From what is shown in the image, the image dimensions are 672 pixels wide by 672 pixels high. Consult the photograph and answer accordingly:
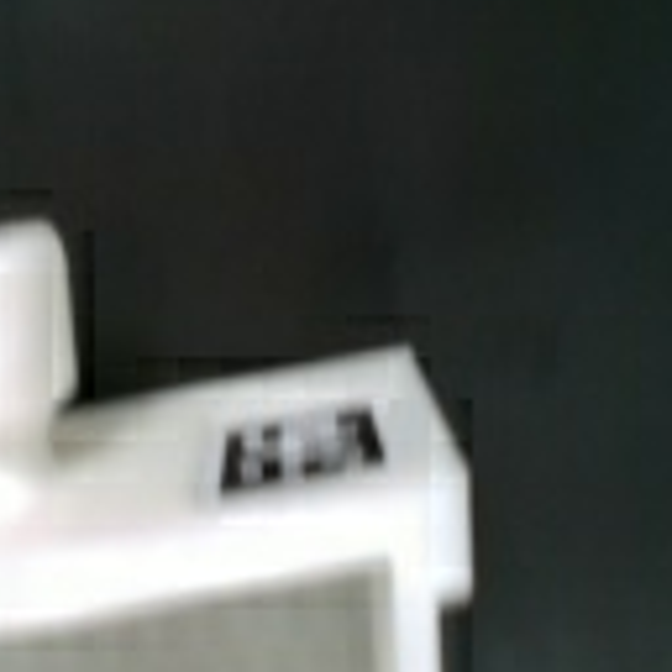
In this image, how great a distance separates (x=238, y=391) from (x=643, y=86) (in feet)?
0.224

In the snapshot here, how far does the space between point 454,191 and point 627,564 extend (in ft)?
0.154

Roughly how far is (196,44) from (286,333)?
29 mm

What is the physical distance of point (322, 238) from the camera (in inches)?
5.17

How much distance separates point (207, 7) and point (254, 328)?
1.13 inches

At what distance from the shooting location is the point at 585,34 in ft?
0.426

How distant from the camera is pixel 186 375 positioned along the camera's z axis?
0.435 ft

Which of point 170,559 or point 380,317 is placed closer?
point 170,559

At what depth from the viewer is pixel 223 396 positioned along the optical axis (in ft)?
0.418

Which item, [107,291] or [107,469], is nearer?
[107,469]

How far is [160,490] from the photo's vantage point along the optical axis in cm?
10.0

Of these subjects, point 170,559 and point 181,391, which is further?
point 181,391

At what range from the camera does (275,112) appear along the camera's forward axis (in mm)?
129

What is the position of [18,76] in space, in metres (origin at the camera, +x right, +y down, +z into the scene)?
(-0.048, -0.022, 0.126)

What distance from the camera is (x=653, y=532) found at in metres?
0.140

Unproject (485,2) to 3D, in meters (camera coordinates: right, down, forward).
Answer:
(0.023, -0.029, 0.128)

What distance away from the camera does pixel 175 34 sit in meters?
0.126

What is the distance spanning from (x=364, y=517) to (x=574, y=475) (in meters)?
0.060

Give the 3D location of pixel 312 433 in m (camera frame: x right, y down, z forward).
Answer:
(-0.003, 0.007, 0.109)

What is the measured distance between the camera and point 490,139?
0.430 ft
